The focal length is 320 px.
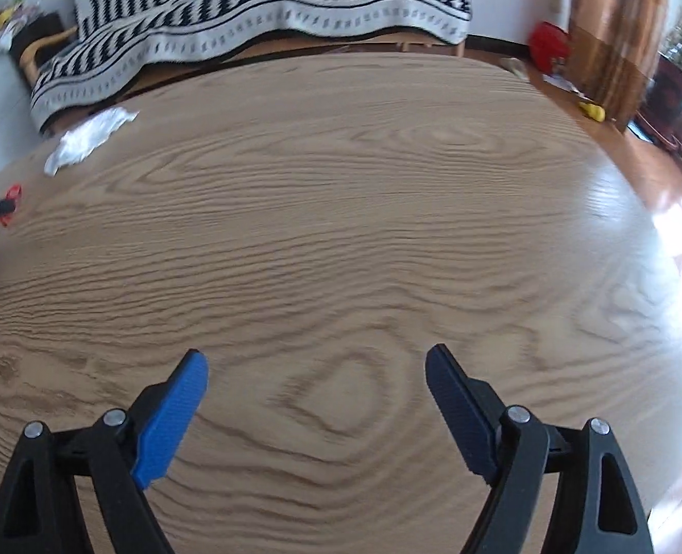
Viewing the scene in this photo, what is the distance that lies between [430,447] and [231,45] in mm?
1054

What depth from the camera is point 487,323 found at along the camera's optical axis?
0.494 feet

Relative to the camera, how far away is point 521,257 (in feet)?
0.558

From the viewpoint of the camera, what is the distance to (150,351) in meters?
0.145

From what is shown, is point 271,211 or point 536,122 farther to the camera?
point 536,122

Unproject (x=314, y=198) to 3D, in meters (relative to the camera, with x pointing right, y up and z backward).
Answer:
(-0.016, 0.049, -0.195)

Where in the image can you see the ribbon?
[15,191]

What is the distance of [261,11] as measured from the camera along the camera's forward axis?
25.83 inches

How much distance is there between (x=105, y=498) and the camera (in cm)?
3.8

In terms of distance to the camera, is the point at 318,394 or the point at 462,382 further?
the point at 318,394

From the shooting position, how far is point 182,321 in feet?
0.506

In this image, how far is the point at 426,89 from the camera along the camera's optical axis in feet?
0.900

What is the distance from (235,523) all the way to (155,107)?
40.4cm

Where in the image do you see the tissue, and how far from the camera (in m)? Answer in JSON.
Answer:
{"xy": [84, 138], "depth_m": 0.242}

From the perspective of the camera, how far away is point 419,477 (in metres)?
0.115

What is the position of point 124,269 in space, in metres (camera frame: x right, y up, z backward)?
(-0.142, 0.004, -0.172)

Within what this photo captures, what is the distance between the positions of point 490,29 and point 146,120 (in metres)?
2.099

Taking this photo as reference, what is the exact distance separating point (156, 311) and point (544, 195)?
0.902ft

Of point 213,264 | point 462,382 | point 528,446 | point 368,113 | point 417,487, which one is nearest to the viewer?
point 528,446
